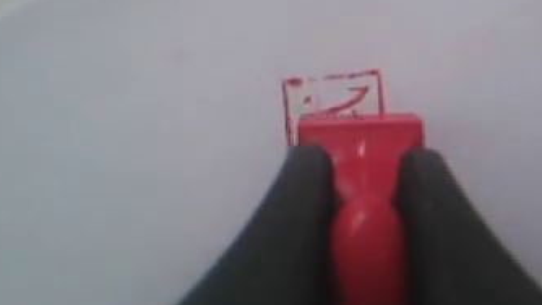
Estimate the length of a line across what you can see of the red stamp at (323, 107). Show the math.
True size: about 1.9 cm
Endpoints: (286, 111), (383, 102)
Size in the image = sqrt((383 - 286)^2 + (111 - 102)^2) = 97 px
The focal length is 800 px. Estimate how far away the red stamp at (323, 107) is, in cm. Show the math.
Depth = focal length * true size / size in the image = 800 * 1.9 / 97 = 15.7 cm
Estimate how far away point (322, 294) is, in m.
0.106
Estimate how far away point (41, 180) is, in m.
0.151
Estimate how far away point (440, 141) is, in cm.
15.7
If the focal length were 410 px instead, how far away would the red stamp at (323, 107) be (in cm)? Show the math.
Depth = focal length * true size / size in the image = 410 * 1.9 / 97 = 8.0 cm
